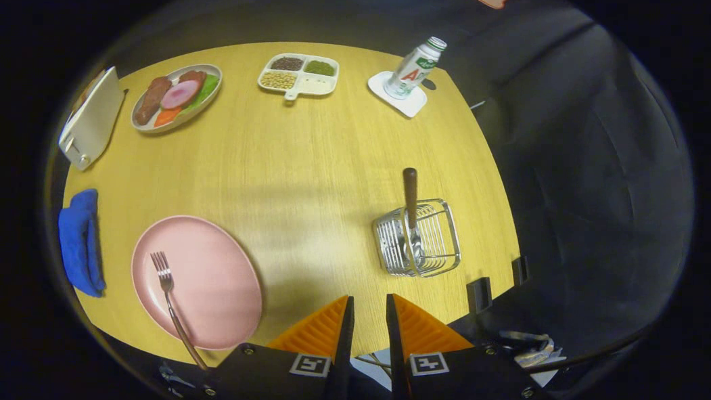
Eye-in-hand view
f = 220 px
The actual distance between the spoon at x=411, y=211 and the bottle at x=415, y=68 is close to 35.3 centimetres.
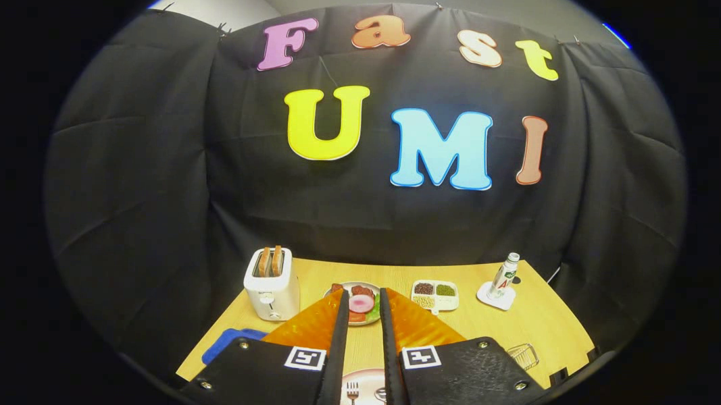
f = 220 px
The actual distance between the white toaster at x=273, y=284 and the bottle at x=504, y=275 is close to 66.8 centimetres.
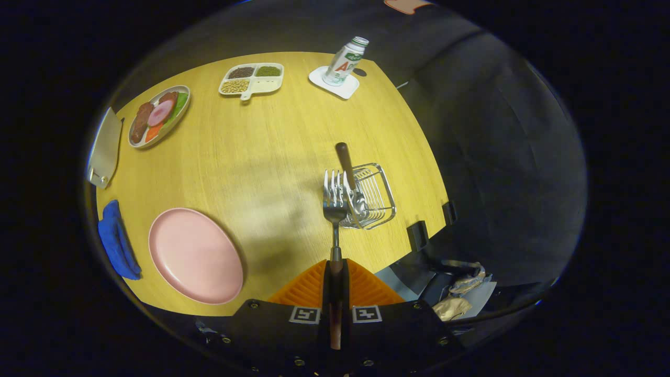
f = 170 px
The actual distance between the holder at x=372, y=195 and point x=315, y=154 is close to 16.0 centimetres.
